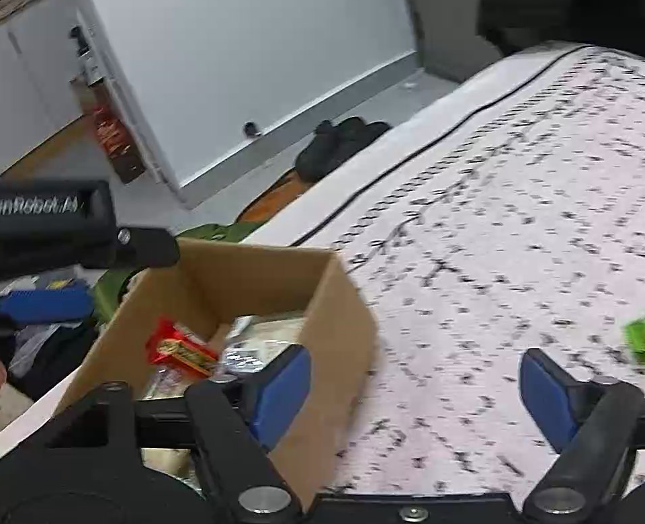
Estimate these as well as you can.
Can you tell how far the point at (252,92) is from the camera in centimetres? A rough figure will do.
about 139 cm
From the camera's point of view, which is nearer: the point at (99,37) or the point at (68,104)?
the point at (99,37)
Range to the point at (167,154) in centimetres? A rough figure will do.
about 135 cm
distance the point at (167,154) and the point at (68,104)
Use centimetres. A rough figure will do.
about 126 cm
How far into the scene is the point at (39,238), counting from the camera in centimetres? A rough figure will do.
about 15 cm
The point at (443,176) and the point at (134,459): which is further from the camera?
the point at (443,176)
